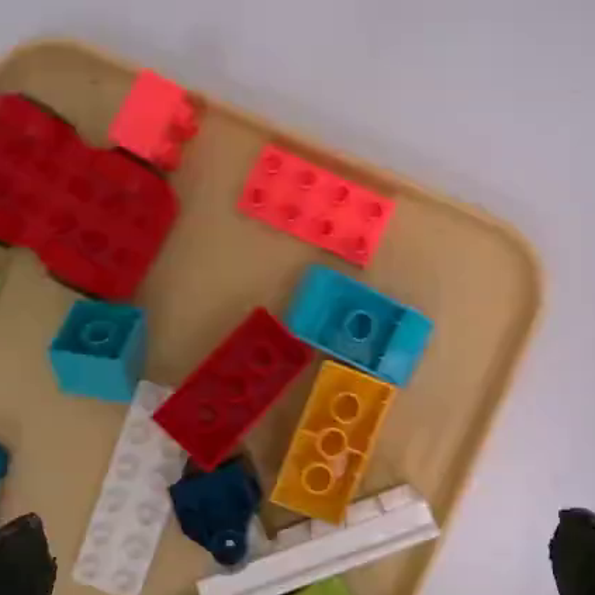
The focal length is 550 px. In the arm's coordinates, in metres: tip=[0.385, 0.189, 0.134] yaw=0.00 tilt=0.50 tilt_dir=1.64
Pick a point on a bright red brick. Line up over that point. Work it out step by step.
Bright red brick: pixel (318, 203)
Spot straight below the gripper: (314, 438)
Gap right in the image ≈ 0.002 m
Gap up in the image ≈ 0.103 m
Image right, in the arm's axes = (cos(yaw), sin(yaw)) = (cos(0.00), sin(0.00)) = (1.000, 0.000)
Image up, in the arm's axes = (-sin(yaw), cos(yaw)) = (0.000, 1.000)
Move = gap right × image right + gap up × image up = 0.002 × (1.000, 0.000) + 0.103 × (0.000, 1.000) = (0.002, 0.103) m
Target = tip + move = (0.385, 0.189) + (0.002, 0.103) = (0.387, 0.292) m
Length of the move = √(0.002² + 0.103²) = 0.103 m
Lined up before the move (within 0.02 m)? 0.103 ≥ 0.02, so no
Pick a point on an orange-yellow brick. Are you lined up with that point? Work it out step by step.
Orange-yellow brick: pixel (335, 439)
Spot straight below the gripper: (314, 438)
Gap right in the image ≈ 0.009 m
Gap up in the image ≈ 0.000 m
Image right, in the arm's axes = (cos(yaw), sin(yaw)) = (cos(0.00), sin(0.00)) = (1.000, 0.000)
Image up, in the arm's axes = (-sin(yaw), cos(yaw)) = (0.000, 1.000)
Move = gap right × image right + gap up × image up = 0.009 × (1.000, 0.000) + 0.000 × (0.000, 1.000) = (0.009, 0.000) m
Target = tip + move = (0.385, 0.189) + (0.009, 0.000) = (0.394, 0.189) m
Length of the move = √(0.009² + 0.000²) = 0.009 m
Lined up (within 0.02 m)? 0.009 < 0.02, so yes
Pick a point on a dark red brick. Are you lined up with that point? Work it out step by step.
Dark red brick: pixel (232, 388)
Spot straight below the gripper: (314, 438)
Gap right in the image ≈ -0.033 m
Gap up in the image ≈ 0.022 m
Image right, in the arm's axes = (cos(yaw), sin(yaw)) = (cos(0.00), sin(0.00)) = (1.000, 0.000)
Image up, in the arm's axes = (-sin(yaw), cos(yaw)) = (0.000, 1.000)
Move = gap right × image right + gap up × image up = -0.033 × (1.000, 0.000) + 0.022 × (0.000, 1.000) = (-0.033, 0.022) m
Target = tip + move = (0.385, 0.189) + (-0.033, 0.022) = (0.352, 0.211) m
Length of the move = √((-0.033)² + 0.022²) = 0.040 m
Lined up (within 0.02 m)? 0.040 ≥ 0.02, so no
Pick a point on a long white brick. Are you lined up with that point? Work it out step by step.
Long white brick: pixel (130, 497)
Spot straight below the gripper: (314, 438)
Gap right in the image ≈ -0.083 m
Gap up in the image ≈ -0.028 m
Image right, in the arm's axes = (cos(yaw), sin(yaw)) = (cos(0.00), sin(0.00)) = (1.000, 0.000)
Image up, in the arm's axes = (-sin(yaw), cos(yaw)) = (0.000, 1.000)
Move = gap right × image right + gap up × image up = -0.083 × (1.000, 0.000) + (-0.028) × (0.000, 1.000) = (-0.083, -0.028) m
Target = tip + move = (0.385, 0.189) + (-0.083, -0.028) = (0.302, 0.161) m
Length of the move = √((-0.083)² + (-0.028)²) = 0.088 m
Lined up (within 0.02 m)? 0.088 ≥ 0.02, so no
